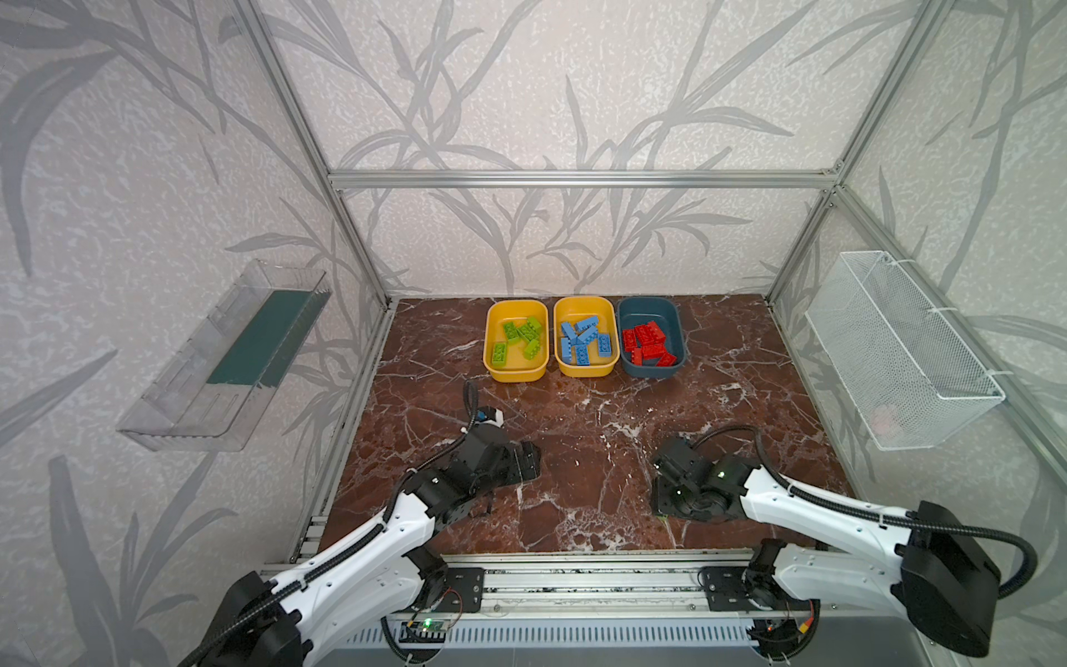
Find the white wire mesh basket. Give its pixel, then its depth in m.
(903, 372), 0.658 m
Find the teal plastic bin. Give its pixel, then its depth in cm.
(671, 323), 113.7 cm
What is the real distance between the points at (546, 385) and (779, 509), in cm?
61.1
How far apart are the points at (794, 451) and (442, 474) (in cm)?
77.8
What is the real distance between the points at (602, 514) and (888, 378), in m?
0.631
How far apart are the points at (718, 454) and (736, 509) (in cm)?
37.2
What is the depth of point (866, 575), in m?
0.516
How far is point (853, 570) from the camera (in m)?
0.534
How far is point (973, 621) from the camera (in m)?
0.405
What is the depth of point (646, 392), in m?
1.029
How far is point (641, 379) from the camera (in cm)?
105.0
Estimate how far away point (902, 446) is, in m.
0.721
